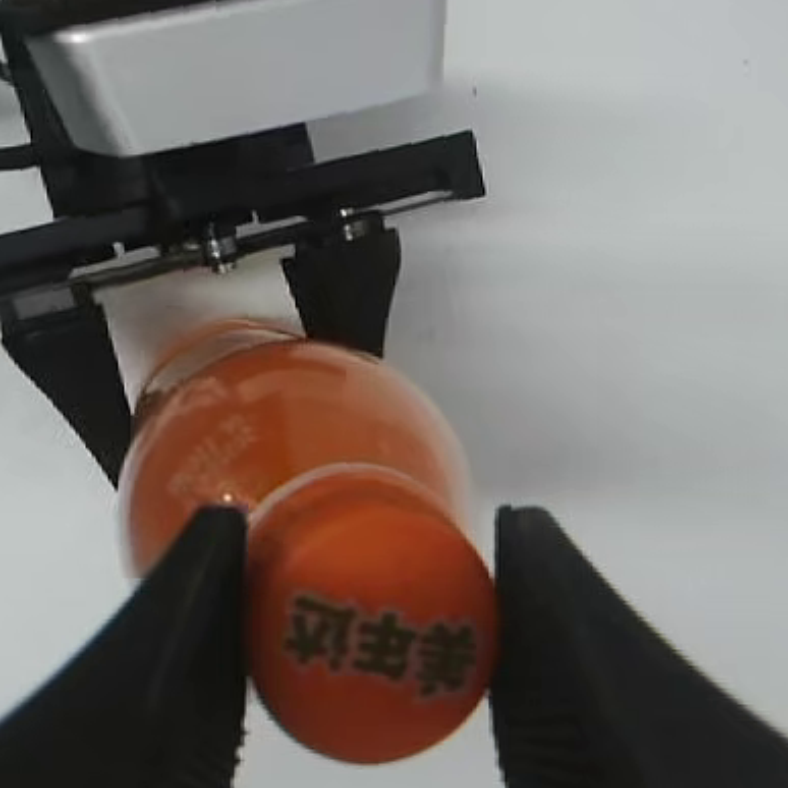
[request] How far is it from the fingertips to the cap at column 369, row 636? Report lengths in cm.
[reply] Around 1.4 cm.
